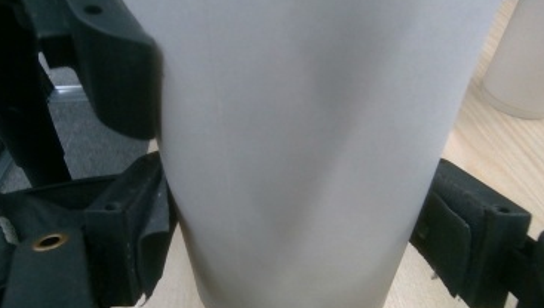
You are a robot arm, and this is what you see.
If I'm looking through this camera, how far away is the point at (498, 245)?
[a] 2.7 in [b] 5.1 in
[a] 2.7 in
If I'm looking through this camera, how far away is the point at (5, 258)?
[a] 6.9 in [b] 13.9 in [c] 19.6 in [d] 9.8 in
[d] 9.8 in
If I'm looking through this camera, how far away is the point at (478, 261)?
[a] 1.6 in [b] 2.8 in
[b] 2.8 in
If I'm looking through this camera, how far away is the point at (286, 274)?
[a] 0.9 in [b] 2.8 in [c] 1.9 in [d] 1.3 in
[b] 2.8 in
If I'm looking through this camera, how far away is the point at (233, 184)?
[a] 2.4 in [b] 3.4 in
[a] 2.4 in
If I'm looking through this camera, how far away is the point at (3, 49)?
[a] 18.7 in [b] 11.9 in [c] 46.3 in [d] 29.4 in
[b] 11.9 in
